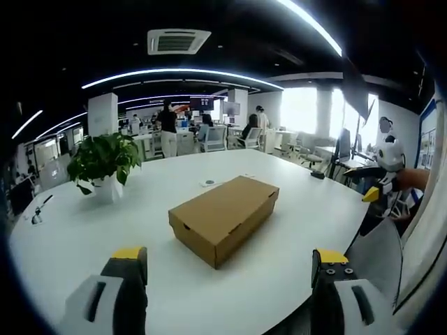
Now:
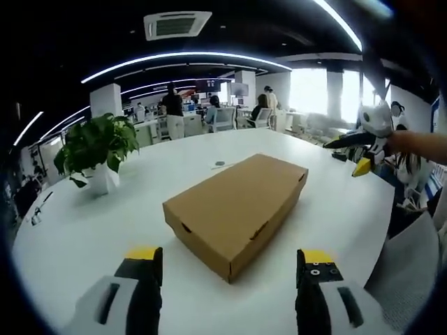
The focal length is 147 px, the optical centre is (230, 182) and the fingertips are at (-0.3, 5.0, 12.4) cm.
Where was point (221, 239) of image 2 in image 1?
[209, 232]
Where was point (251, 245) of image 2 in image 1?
[230, 238]
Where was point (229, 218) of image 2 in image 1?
[215, 221]
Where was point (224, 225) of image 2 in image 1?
[212, 224]
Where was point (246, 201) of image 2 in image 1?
[228, 210]
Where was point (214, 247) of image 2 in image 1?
[204, 236]
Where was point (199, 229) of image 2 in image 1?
[195, 227]
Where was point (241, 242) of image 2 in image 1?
[222, 235]
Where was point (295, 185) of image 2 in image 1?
[265, 200]
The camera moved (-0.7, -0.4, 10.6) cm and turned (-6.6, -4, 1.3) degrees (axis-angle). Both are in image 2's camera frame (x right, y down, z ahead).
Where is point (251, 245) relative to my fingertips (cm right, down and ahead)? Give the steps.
Same point in image 1: (230, 238)
Lens distortion: small
Corrected for the turn = (230, 238) rotated by (6.6, 4, -1.3) degrees = (241, 219)
Shift in y = 219 - 245 = -26 px
Pixels from centre = 219 - 182 = 37 px
Depth = (focal length * move down - pixels from centre * move ahead) / shift = (147 * (-0.4) - 37 * 10.6) / (-26) = (-58.8 - 392.2) / (-26) = -451 / (-26) = 17.3 cm
Right of the camera ≈ 2.7 cm
Down from the camera ≈ 8.0 cm
Offset = (right, down, depth) - fingertips = (2.7, 8.0, 17.3) - (-0.3, 5.0, 12.4) = (3.0, 3.0, 4.9) cm
Between the fingers? no
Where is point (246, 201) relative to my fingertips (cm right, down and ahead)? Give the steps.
Same point in image 1: (228, 210)
Lens distortion: small
Corrected for the turn = (228, 210) rotated by (6.6, 4, -1.3) degrees = (239, 193)
Shift in y = 193 - 201 = -8 px, too small to triangulate
Depth ≈ 23.6 cm
Right of the camera = (x - centre x) * depth / focal length = (246 - 230) * 23.6 / 147 = 2.6 cm
Down from the camera = (y - centre y) * depth / focal length = (201 - 182) * 23.6 / 147 = 3.1 cm
Offset = (right, down, depth) - fingertips = (2.6, 3.1, 23.6) - (-0.3, 5.0, 12.4) = (2.9, -1.9, 11.2) cm
Between the fingers? no
